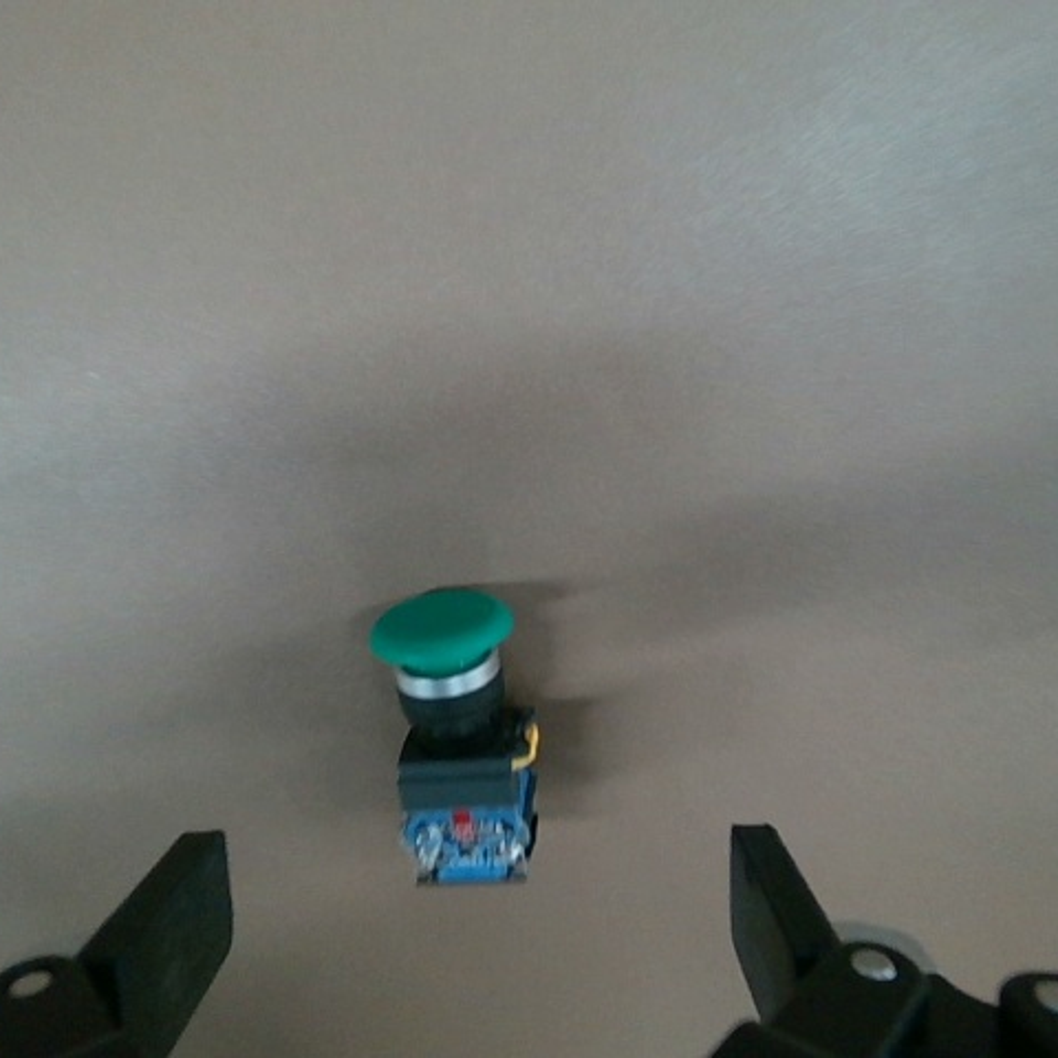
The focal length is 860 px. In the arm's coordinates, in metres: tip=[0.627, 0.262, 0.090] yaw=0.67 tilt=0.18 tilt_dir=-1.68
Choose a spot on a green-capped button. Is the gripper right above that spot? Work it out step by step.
Green-capped button: pixel (435, 638)
Where the gripper would land: (535, 660)
Error right in the image ≈ -0.023 m
Error up in the image ≈ 0.017 m
Image right, in the arm's axes = (cos(yaw), sin(yaw)) = (cos(0.67), sin(0.67)) = (0.784, 0.621)
Image up, in the arm's axes = (-sin(yaw), cos(yaw)) = (-0.621, 0.784)
Move = error right · image right + error up · image up = -0.023 · (0.784, 0.621) + 0.017 · (-0.621, 0.784) = (-0.029, -0.001) m
Target = tip + move = (0.627, 0.262) + (-0.029, -0.001) = (0.598, 0.261) m
Length of the move = √((-0.029)² + (-0.001)²) = 0.029 m
Lined up (within 0.02 m)? 0.029 ≥ 0.02, so no
